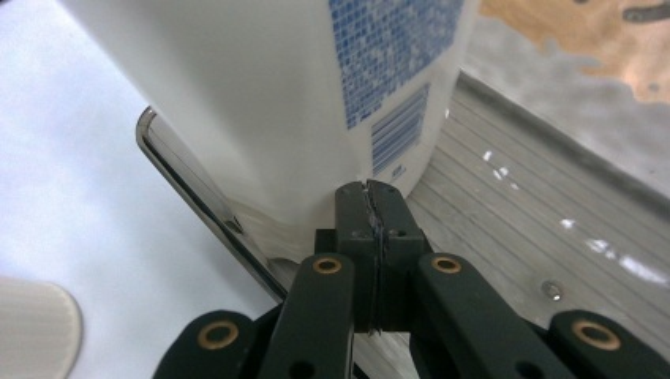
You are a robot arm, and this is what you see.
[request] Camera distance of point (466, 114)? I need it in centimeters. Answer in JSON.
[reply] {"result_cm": 18}
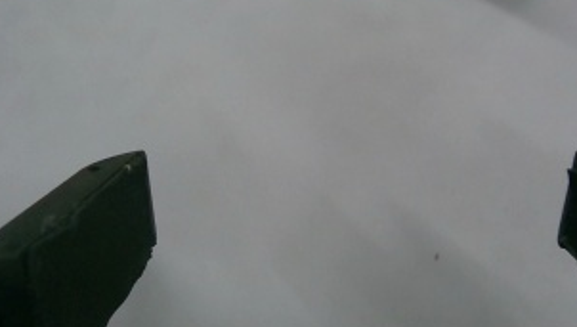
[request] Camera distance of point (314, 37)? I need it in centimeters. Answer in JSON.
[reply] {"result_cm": 17}
